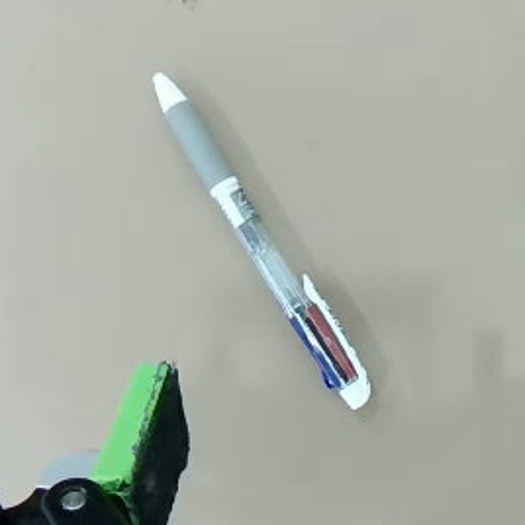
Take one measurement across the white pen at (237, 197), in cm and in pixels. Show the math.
Physical size ≈ 14.0 cm
Edges: (161, 73), (364, 406)
Apparent size = √((364 − 161)² + (406 − 73)²) = 390 px
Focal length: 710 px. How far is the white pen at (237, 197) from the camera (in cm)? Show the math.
Depth = focal length × physical size / apparent size = 710 × 14.0 / 390 = 25.5 cm
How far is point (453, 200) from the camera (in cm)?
24.4
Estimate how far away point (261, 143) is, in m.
0.256
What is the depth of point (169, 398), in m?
0.130
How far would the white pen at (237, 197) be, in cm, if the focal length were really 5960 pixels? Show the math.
Depth = focal length × physical size / apparent size = 5960 × 14.0 / 390 = 213.9 cm
